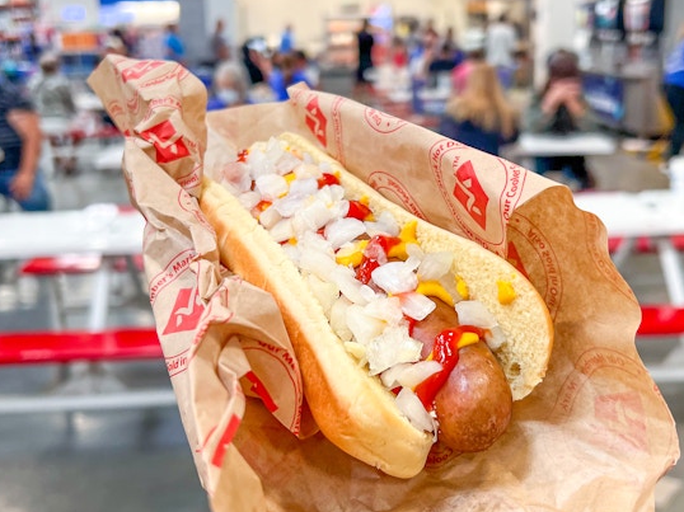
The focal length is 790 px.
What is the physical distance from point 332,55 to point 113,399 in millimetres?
17231

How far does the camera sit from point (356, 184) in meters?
2.02

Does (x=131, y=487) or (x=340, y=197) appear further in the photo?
(x=131, y=487)

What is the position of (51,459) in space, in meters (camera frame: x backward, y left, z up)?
(-3.80, 1.37, -0.96)

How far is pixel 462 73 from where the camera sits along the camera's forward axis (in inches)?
291

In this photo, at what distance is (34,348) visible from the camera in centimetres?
345

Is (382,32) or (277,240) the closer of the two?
(277,240)

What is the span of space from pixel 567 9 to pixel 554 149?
32.3 feet

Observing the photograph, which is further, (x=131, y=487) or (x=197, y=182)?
(x=131, y=487)

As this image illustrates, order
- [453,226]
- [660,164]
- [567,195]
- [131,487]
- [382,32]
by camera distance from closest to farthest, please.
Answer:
[567,195], [453,226], [131,487], [660,164], [382,32]

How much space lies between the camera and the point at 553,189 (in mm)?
1262

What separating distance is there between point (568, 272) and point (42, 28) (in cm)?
1729

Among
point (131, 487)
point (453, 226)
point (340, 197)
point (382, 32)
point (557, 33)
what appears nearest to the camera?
point (453, 226)

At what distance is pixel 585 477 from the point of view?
1.25 metres

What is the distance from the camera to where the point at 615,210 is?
4.16 meters

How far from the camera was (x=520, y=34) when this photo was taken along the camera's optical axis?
18.5m

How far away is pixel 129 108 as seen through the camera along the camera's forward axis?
1.93 m

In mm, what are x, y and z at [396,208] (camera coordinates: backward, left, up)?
(-1867, -129, 112)

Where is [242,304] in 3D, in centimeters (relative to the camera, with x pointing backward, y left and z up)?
(-116, 15, -7)

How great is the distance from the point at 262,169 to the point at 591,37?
41.0 ft

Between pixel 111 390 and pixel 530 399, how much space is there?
336 cm

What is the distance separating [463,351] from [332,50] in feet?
64.3

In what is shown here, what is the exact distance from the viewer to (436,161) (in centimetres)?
151
